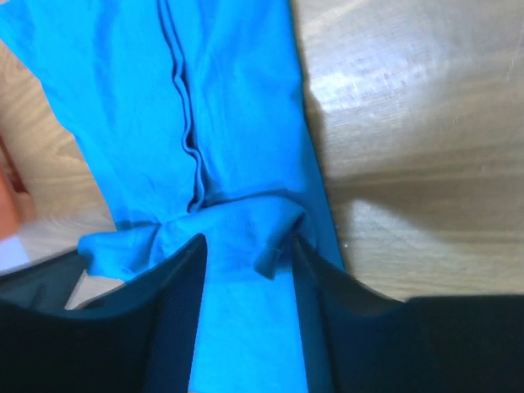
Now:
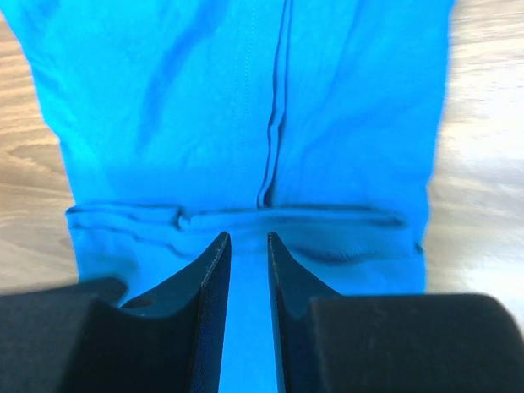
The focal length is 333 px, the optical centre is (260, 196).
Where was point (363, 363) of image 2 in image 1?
on the gripper
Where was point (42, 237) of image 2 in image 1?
[92, 213]
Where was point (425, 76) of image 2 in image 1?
out of view
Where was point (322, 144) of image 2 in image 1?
[214, 80]
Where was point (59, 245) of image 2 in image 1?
[102, 217]
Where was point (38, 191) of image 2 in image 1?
[79, 178]
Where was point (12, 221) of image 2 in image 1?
[75, 206]
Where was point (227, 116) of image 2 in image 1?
[151, 78]
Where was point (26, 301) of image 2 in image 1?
on the gripper
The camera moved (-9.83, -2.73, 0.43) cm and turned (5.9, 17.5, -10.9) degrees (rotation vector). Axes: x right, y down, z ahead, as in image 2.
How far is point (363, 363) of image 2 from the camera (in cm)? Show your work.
Match in image 1: it moves with the camera, so can't triangulate
Estimated depth ≈ 3.0 cm
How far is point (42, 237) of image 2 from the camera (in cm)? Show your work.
Match in image 1: (92, 213)
Lens distortion: small
Corrected for the turn = (92, 213) rotated by (-5.9, -17.5, 10.9) degrees = (-70, 204)
Shift in x = -70 − 42 = -112 px
Pixels from centre = -70 − 260 = -330 px
Depth = (focal length × move right − pixels from centre × move ahead) / shift = (333 × (-9.83) − (-330) × 0.43) / (-112) = (-3273.39 − (-141.9)) / (-112) = -3131.49 / (-112) = 28.0 cm
